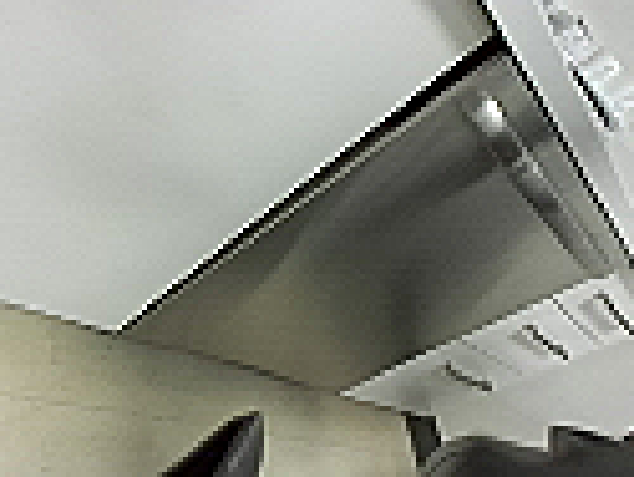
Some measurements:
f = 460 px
Out of the point at (205, 139) and the point at (190, 413), which is closer in?
point at (205, 139)
Quick one: depth of the long bar handle near (540, 180) (centimeters)? A rough figure will do.
60
Would the point at (327, 388) be farther from the viewpoint than the point at (372, 88)? Return a boolean.
True
Is the separation between the point at (362, 169) and the camera under 29 centimetres? Return a boolean.
False
Along the viewing direction, how far away is the point at (438, 73) (centimeters)? A rough figure will do.
49
So how far away from us is the point at (560, 296) in this picture (centimeters)? A rough figure will do.
99
Can you estimate how far the long bar handle near (540, 180) is from the point at (372, 88) (centimeters)? A rough figure will do.
27
